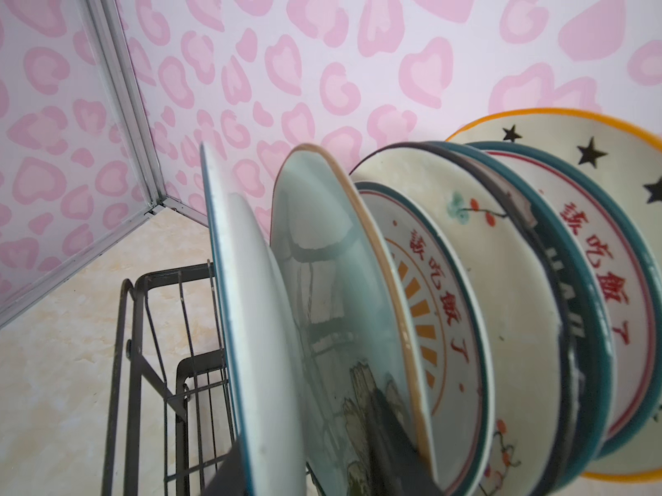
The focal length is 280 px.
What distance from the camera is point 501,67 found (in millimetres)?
293

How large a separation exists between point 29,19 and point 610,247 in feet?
2.084

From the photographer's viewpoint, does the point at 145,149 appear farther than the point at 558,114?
Yes

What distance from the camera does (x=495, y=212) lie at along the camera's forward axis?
11.2 cm

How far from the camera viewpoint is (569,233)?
4.29 inches

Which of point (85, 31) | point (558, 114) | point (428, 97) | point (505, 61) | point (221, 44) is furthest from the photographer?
point (85, 31)

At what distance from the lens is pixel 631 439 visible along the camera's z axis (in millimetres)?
135

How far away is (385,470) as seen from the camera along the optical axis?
66mm

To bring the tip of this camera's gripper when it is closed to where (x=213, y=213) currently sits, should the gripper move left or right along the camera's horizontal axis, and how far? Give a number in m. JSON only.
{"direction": "left", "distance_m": 0.026}

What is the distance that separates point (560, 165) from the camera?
0.481ft

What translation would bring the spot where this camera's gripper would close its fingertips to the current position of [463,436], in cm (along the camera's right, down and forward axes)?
(6.1, 2.4, 2.6)

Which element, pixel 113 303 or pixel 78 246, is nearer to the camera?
pixel 113 303

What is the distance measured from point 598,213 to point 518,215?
68 millimetres

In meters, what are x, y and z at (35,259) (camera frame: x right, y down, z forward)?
(-0.518, 0.018, 0.464)

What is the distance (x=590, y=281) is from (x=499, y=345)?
0.038 metres

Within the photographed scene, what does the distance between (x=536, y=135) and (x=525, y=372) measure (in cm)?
13.3

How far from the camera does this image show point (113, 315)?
42.7cm

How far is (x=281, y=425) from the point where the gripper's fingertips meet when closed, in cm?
3.5

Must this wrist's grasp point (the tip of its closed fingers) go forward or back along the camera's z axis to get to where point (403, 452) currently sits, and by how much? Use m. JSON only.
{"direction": "back", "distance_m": 0.027}

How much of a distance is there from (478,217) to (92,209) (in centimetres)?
67.0

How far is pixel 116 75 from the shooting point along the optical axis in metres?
0.445

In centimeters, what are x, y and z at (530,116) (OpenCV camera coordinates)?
(11.7, -7.3, 16.9)

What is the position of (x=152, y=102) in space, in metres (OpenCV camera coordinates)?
(-0.324, -0.247, 0.490)

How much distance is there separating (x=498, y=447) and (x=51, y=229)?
67.3 cm

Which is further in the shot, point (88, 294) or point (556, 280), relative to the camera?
point (88, 294)

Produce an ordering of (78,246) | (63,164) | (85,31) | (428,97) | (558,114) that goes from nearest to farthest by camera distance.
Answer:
(558,114) → (428,97) → (85,31) → (63,164) → (78,246)

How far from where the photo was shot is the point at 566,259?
10.8 centimetres
